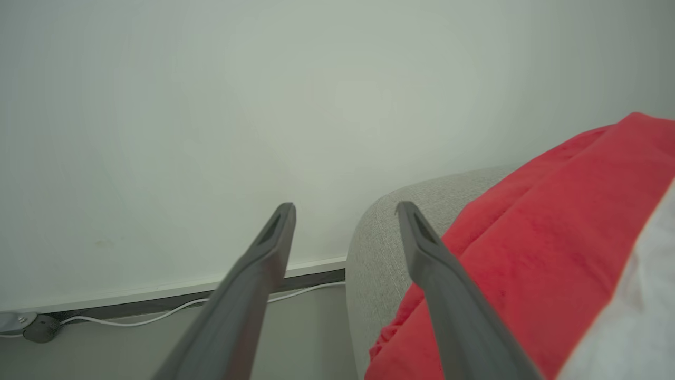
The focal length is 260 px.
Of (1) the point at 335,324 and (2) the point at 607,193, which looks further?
(1) the point at 335,324

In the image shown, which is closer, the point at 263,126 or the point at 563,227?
the point at 563,227

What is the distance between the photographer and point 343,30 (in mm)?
335

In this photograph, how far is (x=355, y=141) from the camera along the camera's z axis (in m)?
0.42

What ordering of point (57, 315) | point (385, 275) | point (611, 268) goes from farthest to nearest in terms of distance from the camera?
point (57, 315) → point (385, 275) → point (611, 268)

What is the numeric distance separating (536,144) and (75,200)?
784mm

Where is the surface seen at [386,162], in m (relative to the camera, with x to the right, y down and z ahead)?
(0.083, -0.043, 0.442)

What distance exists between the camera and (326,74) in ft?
1.18

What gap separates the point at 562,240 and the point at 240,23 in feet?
1.22

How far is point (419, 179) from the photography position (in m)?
0.47

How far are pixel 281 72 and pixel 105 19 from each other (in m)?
0.21

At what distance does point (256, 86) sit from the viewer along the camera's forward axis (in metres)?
0.35

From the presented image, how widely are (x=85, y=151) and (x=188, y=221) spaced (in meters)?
0.17

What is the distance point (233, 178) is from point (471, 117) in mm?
398

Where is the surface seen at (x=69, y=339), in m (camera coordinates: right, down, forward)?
(-0.529, 0.300, 0.480)

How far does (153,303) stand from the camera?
1.687ft

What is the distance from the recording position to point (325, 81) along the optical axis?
0.36 m

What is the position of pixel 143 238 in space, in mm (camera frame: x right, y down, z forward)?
(-341, 90, 449)

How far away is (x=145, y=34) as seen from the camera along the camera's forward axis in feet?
1.00

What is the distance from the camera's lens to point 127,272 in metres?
0.48

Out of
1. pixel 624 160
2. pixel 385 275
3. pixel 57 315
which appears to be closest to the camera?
pixel 624 160

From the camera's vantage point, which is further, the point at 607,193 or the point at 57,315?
the point at 57,315

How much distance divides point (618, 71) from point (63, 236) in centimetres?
98.1
